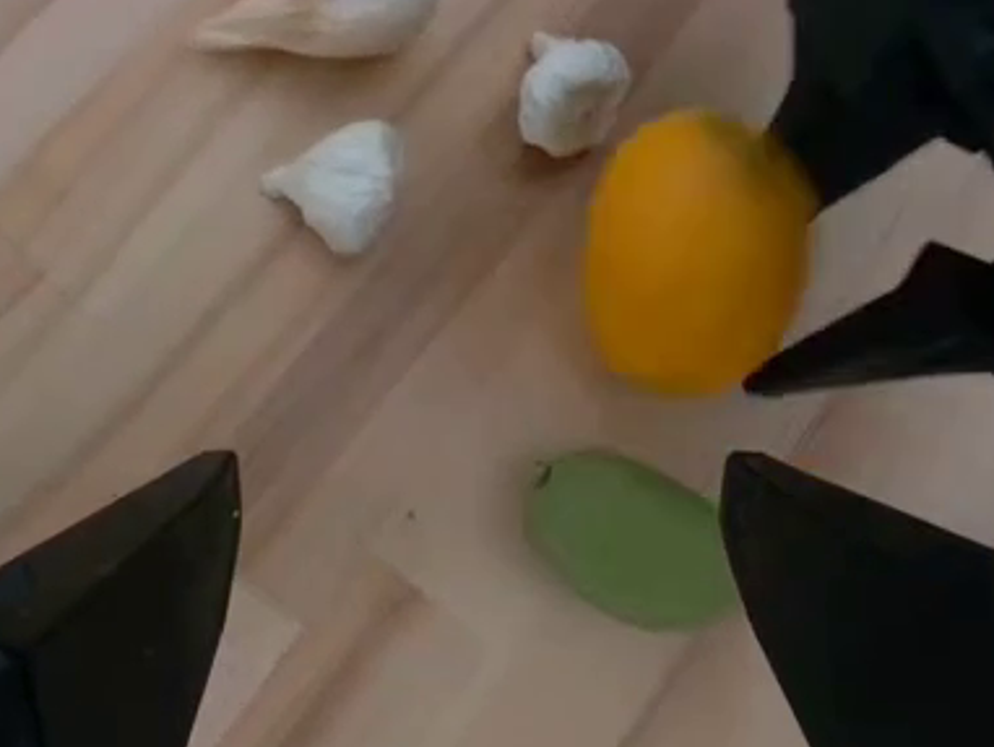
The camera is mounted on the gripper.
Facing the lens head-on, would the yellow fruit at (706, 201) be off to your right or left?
left
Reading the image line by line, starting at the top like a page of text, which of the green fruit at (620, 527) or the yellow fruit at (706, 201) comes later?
the green fruit
